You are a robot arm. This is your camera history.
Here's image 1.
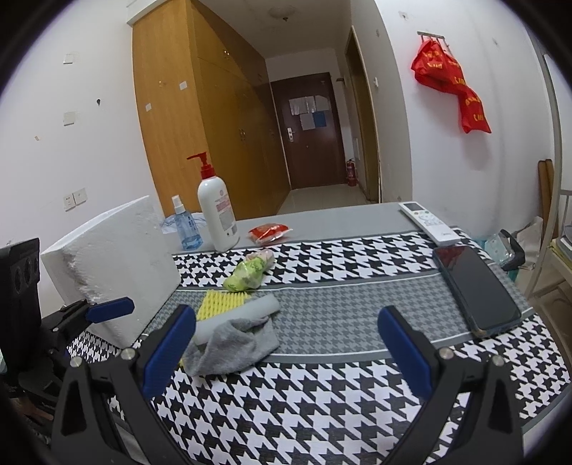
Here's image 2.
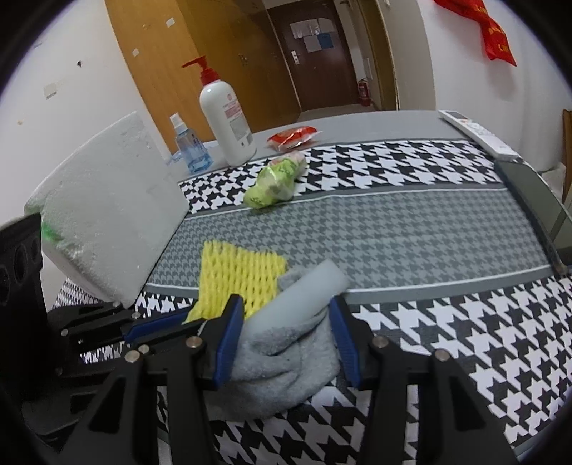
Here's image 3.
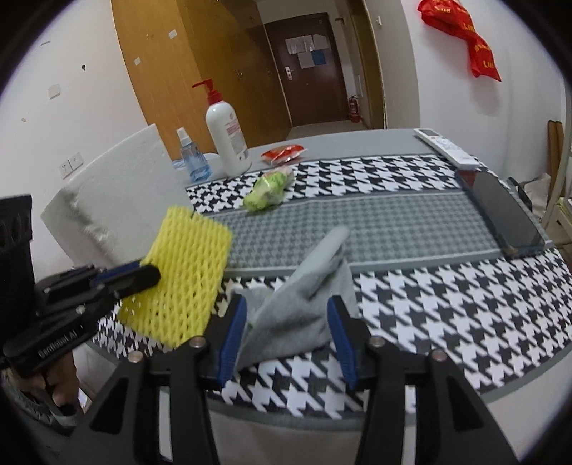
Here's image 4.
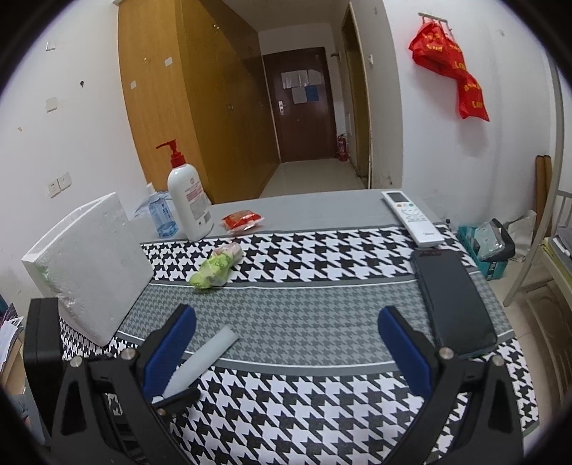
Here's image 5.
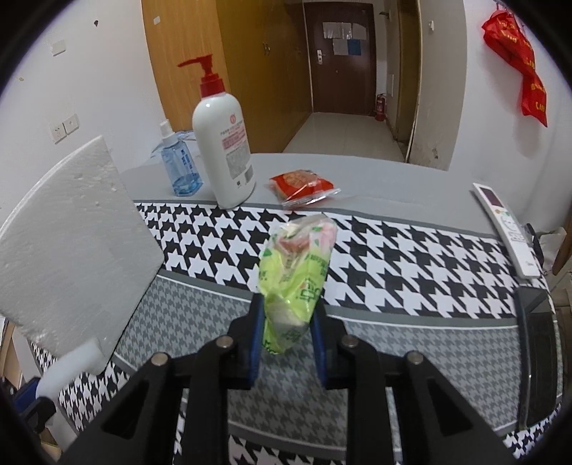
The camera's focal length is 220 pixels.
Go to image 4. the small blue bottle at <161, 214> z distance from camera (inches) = 16.6
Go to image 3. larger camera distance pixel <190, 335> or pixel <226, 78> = pixel <226, 78>
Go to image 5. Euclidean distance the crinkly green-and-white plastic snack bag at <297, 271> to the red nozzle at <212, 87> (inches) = 8.5
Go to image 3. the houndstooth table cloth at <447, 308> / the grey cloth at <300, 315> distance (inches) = 4.5
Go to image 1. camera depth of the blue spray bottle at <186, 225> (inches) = 17.9
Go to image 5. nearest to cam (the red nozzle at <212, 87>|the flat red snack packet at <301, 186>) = red nozzle
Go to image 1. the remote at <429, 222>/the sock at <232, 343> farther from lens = remote
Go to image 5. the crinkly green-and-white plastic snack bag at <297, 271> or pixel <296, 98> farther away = pixel <296, 98>
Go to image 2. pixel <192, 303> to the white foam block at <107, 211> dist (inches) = 5.0
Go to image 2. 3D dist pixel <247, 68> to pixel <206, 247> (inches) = 81.1
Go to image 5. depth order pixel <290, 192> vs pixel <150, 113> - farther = pixel <150, 113>
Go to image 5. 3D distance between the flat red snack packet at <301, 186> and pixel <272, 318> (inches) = 7.2
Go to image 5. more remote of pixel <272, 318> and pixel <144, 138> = pixel <144, 138>
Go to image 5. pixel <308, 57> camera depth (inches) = 97.4
